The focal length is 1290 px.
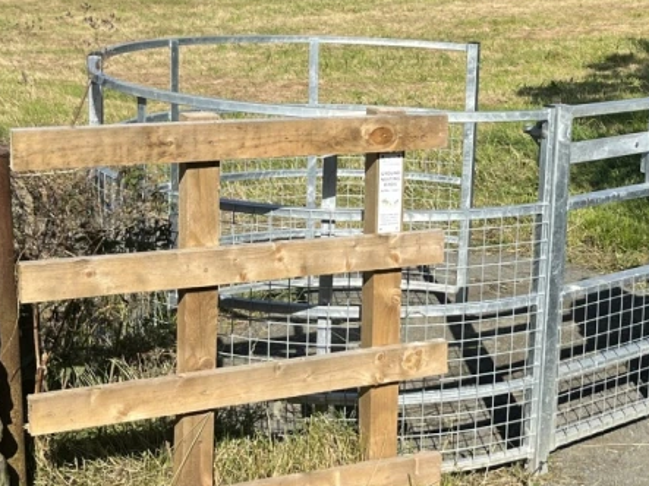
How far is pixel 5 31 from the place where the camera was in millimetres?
17234

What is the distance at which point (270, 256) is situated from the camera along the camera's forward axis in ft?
12.8

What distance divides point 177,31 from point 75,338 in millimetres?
12132

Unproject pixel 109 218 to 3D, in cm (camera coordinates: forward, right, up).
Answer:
(582, -92, 11)

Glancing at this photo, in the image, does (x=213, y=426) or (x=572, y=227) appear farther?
(x=572, y=227)

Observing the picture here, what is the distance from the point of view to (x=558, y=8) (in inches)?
693

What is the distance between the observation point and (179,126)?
3.70 meters

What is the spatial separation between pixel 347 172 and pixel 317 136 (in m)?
3.16

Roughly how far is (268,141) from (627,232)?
3.97m

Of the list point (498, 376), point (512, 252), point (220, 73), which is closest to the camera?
point (498, 376)

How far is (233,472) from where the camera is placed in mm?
4373

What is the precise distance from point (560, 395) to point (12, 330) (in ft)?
7.54

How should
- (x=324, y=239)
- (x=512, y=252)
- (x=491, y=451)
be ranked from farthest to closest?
(x=512, y=252)
(x=491, y=451)
(x=324, y=239)

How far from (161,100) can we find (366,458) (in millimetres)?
1605

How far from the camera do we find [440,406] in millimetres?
5154

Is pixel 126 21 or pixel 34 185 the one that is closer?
pixel 34 185

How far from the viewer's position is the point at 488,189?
8.28 meters

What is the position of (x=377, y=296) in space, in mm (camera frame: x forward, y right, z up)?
(4107, 169, -168)

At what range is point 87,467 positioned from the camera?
443 cm

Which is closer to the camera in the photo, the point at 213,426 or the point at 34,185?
the point at 213,426

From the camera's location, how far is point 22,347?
4091 mm

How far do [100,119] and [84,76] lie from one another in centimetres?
780

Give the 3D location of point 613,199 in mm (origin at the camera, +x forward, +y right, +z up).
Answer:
(4515, 1027, 151)
